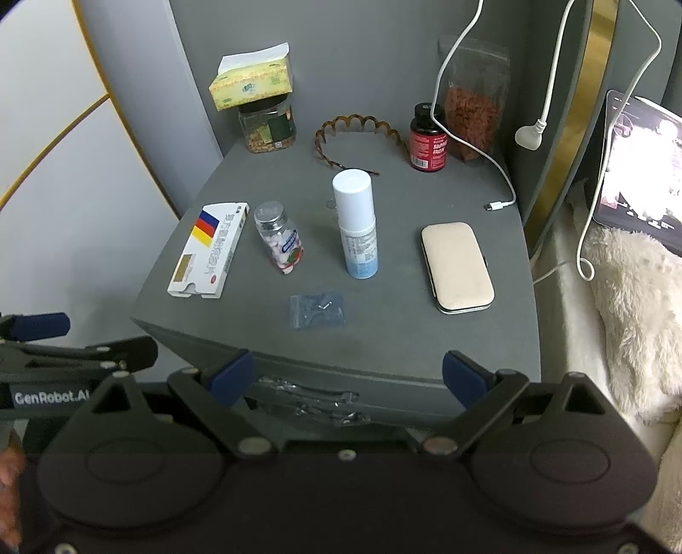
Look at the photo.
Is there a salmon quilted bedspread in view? No
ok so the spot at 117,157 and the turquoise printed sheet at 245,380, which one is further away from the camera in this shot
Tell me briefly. I can't spot any turquoise printed sheet.
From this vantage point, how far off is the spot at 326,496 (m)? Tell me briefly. About 0.043 m.
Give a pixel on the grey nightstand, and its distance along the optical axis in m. 384,341, 0.283 m
